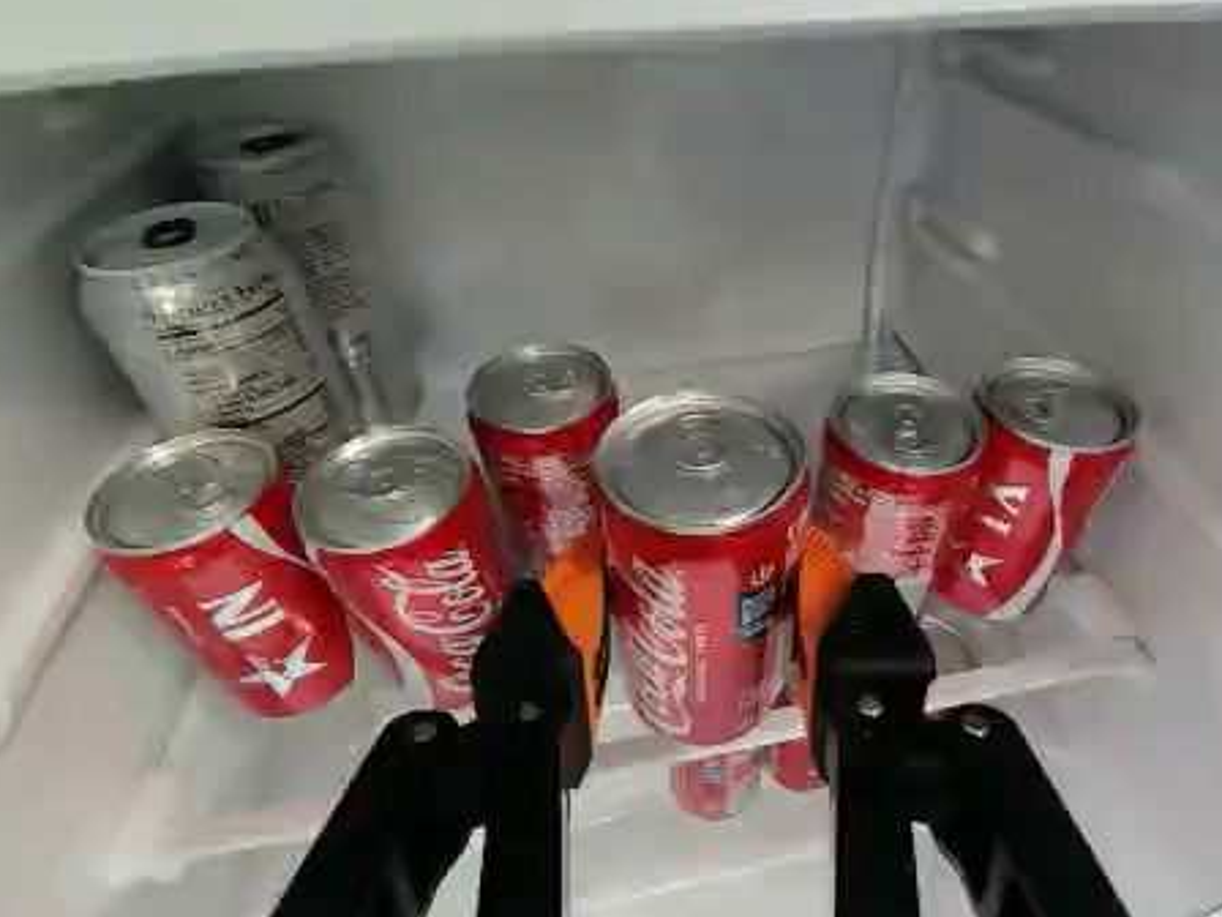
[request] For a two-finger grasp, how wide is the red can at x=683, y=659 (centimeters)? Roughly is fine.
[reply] I'd estimate 5 centimeters.
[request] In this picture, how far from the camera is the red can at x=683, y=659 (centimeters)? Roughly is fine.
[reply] I'd estimate 18 centimeters.
